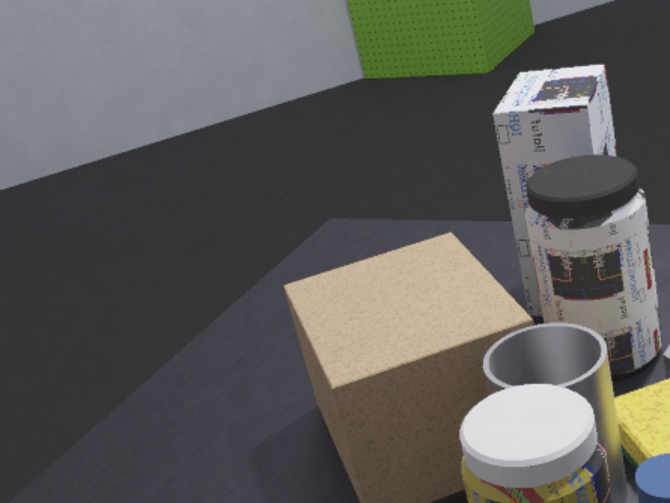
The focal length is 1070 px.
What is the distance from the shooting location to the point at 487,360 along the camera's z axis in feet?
1.923

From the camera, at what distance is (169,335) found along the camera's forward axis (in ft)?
8.057

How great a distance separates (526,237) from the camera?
781 mm

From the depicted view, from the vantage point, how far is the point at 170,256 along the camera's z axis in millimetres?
2869

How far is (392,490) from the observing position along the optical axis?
0.633 metres

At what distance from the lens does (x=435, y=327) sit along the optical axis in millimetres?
631

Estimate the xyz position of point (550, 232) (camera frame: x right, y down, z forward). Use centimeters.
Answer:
(13.8, -1.2, 67.4)

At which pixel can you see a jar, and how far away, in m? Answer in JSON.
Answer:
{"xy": [595, 255], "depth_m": 0.667}

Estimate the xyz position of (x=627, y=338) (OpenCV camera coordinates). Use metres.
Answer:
(0.194, 0.058, 0.694)

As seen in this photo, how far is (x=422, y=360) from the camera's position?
0.606 metres

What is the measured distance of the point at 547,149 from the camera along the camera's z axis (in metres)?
0.743

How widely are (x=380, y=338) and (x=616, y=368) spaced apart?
177 millimetres
